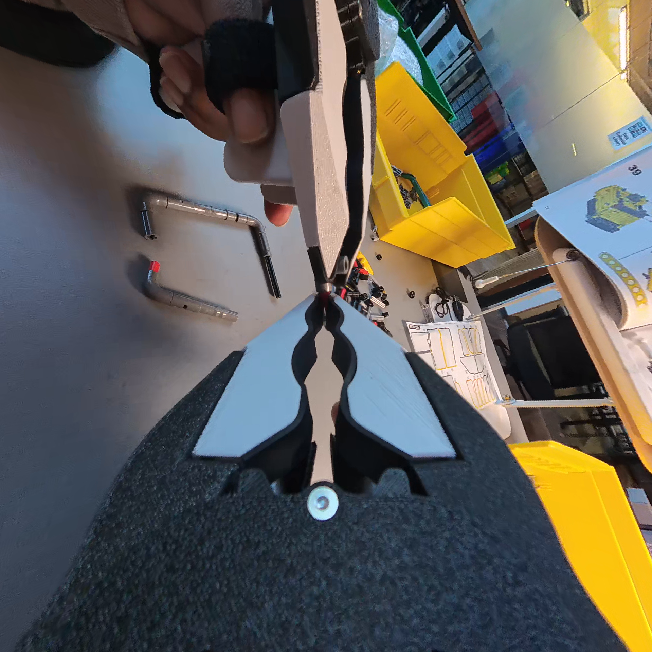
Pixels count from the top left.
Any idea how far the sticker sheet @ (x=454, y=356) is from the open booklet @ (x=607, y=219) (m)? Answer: 0.213 meters.
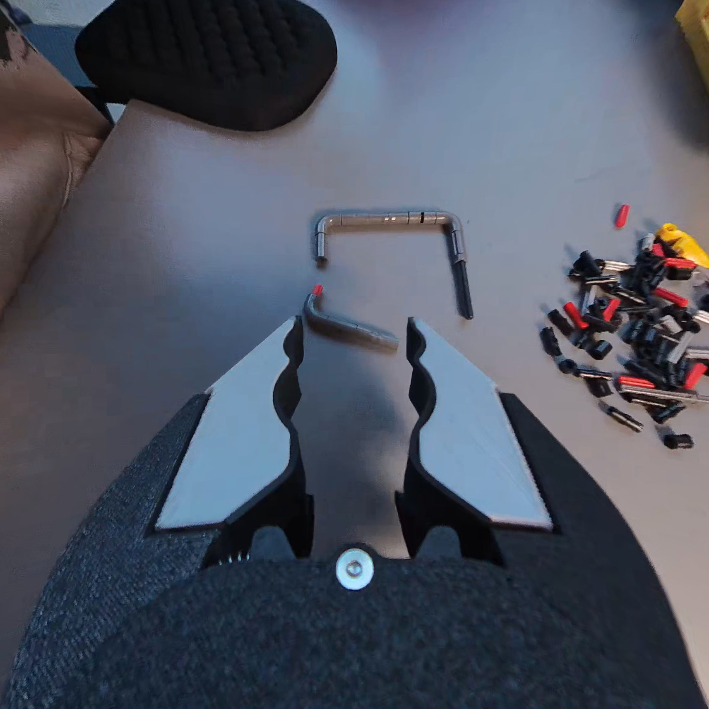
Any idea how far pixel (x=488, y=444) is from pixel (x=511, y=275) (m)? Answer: 0.146 meters.
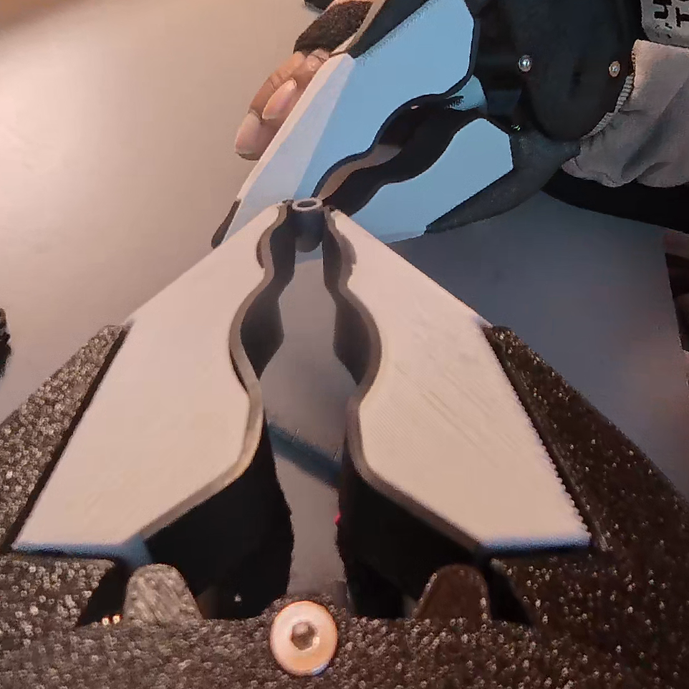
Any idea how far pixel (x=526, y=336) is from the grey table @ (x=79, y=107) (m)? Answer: 0.239 meters.
